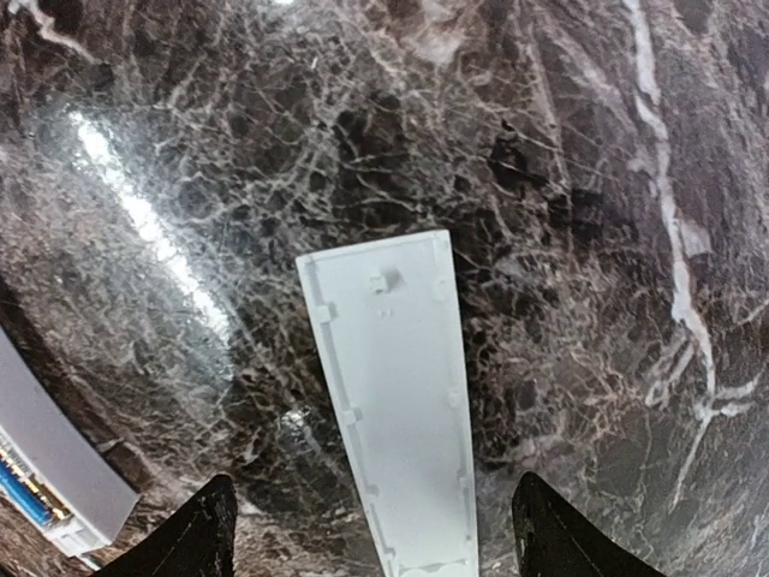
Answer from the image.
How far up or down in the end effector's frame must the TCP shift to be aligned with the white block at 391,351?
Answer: 1.6in up
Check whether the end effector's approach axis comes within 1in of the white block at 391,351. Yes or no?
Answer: no
